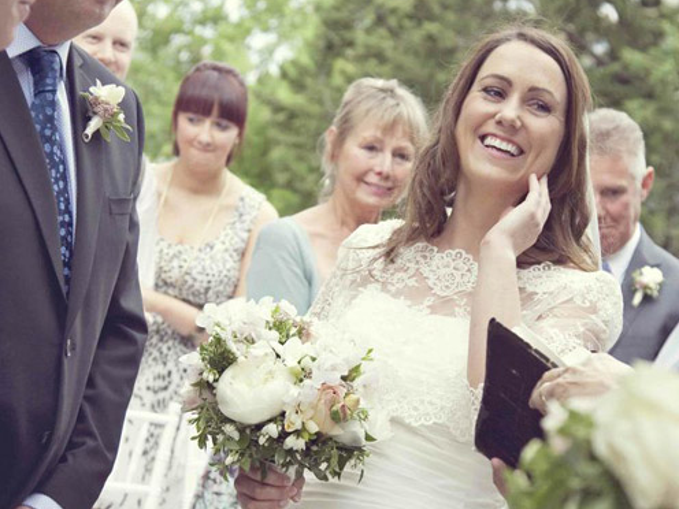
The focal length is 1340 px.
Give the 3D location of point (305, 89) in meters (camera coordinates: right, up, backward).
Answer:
(-0.76, 3.73, -30.07)

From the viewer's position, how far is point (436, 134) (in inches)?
174

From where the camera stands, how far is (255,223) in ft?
23.1

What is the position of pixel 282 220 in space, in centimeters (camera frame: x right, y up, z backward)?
(-25, 15, -589)

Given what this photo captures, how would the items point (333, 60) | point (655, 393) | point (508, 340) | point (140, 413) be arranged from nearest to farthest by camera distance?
point (655, 393) < point (508, 340) < point (140, 413) < point (333, 60)

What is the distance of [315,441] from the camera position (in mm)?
3567

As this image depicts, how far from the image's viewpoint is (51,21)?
10.4 ft

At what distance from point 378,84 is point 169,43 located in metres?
28.7

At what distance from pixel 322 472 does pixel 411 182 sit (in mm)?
1182

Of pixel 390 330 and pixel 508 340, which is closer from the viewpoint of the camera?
pixel 508 340

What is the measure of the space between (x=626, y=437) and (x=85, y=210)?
6.47 ft

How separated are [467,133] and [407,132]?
2.14 metres

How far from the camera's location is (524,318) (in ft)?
12.6

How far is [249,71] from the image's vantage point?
112ft

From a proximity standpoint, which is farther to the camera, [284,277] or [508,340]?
[284,277]

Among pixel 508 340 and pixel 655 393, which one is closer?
pixel 655 393

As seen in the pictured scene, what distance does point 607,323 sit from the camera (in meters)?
3.83

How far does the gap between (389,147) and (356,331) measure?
92.6 inches

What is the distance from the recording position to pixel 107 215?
3247 mm

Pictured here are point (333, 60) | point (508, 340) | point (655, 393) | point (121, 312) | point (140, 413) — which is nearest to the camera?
point (655, 393)

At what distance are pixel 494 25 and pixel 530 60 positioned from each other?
45cm

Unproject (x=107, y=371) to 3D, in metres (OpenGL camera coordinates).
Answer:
(-0.59, -0.30, -3.38)

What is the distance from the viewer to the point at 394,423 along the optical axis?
3853mm
